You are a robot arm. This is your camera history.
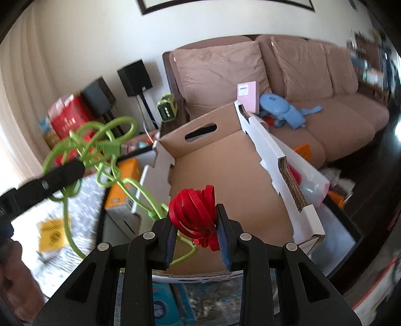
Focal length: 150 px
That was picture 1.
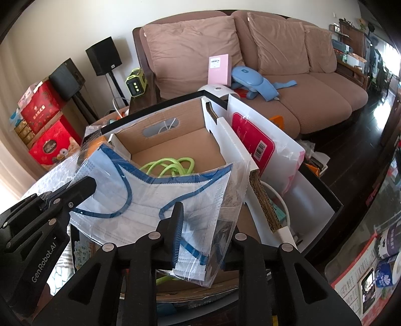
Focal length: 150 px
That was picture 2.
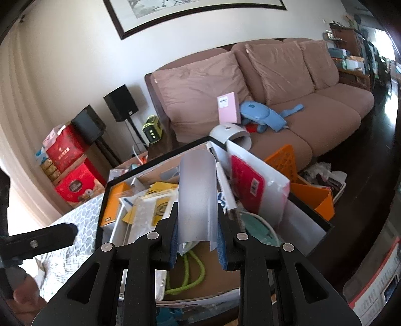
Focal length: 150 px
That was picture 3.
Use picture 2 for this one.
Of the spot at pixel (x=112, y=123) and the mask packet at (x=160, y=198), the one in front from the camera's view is the mask packet at (x=160, y=198).
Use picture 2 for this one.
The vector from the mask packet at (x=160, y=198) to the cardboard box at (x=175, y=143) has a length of 144mm.
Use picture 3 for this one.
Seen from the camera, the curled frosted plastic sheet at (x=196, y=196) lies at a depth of 100mm.
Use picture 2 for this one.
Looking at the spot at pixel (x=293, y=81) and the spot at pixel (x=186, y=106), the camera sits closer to the spot at pixel (x=186, y=106).
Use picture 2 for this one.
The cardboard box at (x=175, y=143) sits 275mm from the camera.
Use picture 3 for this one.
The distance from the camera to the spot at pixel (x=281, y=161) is 523mm.
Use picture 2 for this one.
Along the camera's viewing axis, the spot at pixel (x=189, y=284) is 129mm out.
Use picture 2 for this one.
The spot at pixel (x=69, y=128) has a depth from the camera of 635mm.
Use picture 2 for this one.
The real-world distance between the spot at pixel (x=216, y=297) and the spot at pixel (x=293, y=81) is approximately 1007mm.
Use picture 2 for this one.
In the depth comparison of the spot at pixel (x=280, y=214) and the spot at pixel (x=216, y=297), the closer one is the spot at pixel (x=216, y=297).
